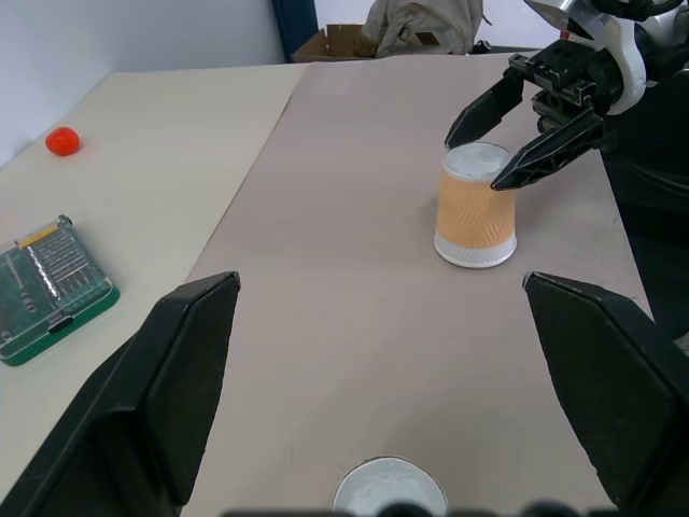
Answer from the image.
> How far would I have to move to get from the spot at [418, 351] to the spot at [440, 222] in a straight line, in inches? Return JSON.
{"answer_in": 4.5}
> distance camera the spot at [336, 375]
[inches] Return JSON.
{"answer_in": 12.3}
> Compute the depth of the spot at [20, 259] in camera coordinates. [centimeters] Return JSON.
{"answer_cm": 42.6}
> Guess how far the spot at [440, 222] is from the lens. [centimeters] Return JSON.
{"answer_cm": 36.2}
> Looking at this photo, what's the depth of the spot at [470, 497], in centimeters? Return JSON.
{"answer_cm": 24.2}
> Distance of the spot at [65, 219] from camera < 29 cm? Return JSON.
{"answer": false}
